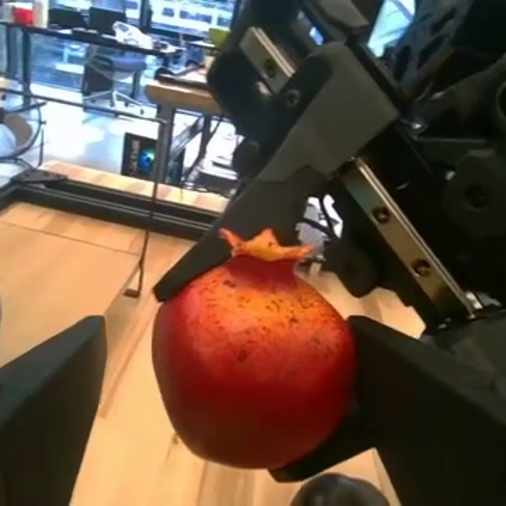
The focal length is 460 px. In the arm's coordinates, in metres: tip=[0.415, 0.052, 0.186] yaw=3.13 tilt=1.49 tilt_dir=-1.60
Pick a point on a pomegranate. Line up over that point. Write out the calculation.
Pomegranate: pixel (252, 360)
Where the gripper would land: (233, 337)
Error right in the image ≈ 0.001 m
Error up in the image ≈ -0.020 m
Image right, in the arm's axes = (cos(yaw), sin(yaw)) = (cos(3.13), sin(3.13)) = (-1.000, 0.012)
Image up, in the arm's axes = (-sin(yaw), cos(yaw)) = (-0.012, -1.000)
Move = error right × image right + error up × image up = 0.001 × (-1.000, 0.012) + (-0.020) × (-0.012, -1.000) = (-0.001, 0.020) m
Goal = tip + move = (0.415, 0.052) + (-0.001, 0.020) = (0.414, 0.072) m
Length of the move = √((-0.001)² + 0.020²) = 0.02002 m
Lined up already (within 0.02 m)? 0.02002 ≥ 0.02, so no
